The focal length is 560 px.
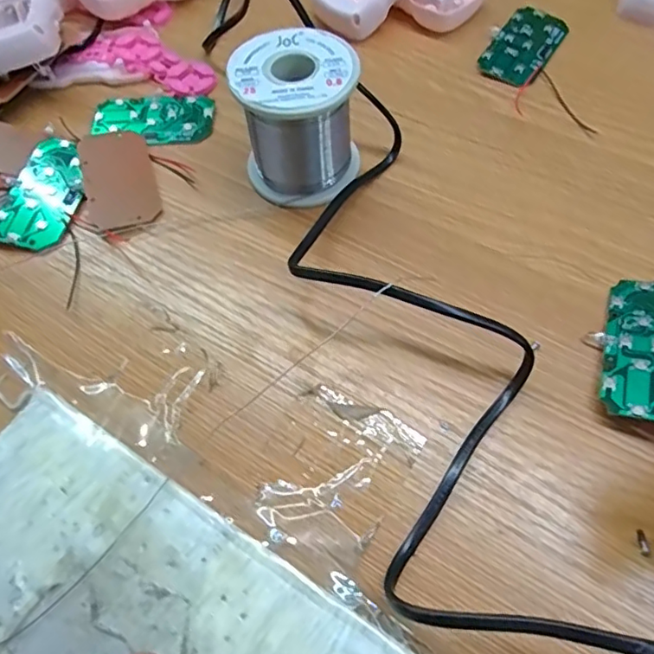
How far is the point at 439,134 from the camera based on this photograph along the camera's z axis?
0.326 metres

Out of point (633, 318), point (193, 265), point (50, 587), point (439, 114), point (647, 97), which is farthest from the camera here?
point (647, 97)

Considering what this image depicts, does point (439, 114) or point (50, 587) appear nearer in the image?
point (50, 587)

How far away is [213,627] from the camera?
0.198 meters

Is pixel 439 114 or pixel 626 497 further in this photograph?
pixel 439 114

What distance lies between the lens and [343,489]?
0.226 meters

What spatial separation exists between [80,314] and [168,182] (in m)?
0.094

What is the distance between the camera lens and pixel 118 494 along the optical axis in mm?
223

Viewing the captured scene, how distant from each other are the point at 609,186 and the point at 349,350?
170 millimetres

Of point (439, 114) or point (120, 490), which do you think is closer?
point (120, 490)

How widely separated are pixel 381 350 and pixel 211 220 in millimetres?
121

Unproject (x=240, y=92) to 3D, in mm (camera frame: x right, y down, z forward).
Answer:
(-40, -108, 256)

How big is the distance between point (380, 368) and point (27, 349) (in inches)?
6.66

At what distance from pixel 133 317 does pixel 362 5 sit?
25.1 centimetres

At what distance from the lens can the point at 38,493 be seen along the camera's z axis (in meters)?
0.225

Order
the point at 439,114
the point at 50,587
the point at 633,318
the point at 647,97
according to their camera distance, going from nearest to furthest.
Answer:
the point at 50,587 → the point at 633,318 → the point at 439,114 → the point at 647,97

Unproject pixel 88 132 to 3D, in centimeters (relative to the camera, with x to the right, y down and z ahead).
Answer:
(-14.5, -11.8, 33.7)

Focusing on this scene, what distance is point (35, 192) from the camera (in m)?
0.309

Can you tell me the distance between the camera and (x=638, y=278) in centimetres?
26.8

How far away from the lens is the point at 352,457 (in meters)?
0.232

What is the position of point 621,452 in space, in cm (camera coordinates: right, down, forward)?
(12.1, 5.2, 22.8)

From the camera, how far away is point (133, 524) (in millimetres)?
217

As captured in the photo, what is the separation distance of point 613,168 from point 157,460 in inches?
10.91
